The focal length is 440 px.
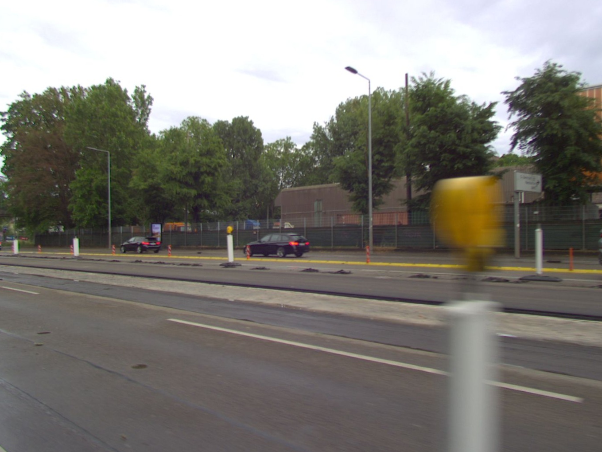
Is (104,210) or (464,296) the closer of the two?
(464,296)

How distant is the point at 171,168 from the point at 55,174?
35.3 m

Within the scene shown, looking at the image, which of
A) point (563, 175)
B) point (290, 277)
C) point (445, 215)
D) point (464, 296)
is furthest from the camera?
point (445, 215)

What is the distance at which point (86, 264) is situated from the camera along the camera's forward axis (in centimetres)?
1827

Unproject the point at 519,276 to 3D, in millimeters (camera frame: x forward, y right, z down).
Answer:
(10318, 4968, 1123)

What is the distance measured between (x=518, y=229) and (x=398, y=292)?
14.8m

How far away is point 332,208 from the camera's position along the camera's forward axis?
185 feet

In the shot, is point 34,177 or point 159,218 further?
point 34,177

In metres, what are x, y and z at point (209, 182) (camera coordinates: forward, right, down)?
(40.11, -8.41, -3.88)

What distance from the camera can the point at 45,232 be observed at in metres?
64.8

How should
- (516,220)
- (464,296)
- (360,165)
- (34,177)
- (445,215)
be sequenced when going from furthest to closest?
(34,177) > (360,165) > (445,215) > (516,220) > (464,296)

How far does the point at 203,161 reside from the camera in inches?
1541

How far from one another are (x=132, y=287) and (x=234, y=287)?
8.57 ft

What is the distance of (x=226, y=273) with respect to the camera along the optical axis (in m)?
13.0

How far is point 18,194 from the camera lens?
2528 inches

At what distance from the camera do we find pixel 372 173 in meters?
31.6

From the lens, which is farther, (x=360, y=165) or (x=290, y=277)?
(x=360, y=165)

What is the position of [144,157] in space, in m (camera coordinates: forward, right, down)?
(45.00, -16.17, -6.90)

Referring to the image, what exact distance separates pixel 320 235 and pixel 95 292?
23.5 meters

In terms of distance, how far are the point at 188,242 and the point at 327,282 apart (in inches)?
1343

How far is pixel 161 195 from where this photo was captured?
4404 cm

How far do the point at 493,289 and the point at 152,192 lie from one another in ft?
134

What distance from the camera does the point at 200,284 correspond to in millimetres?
11029
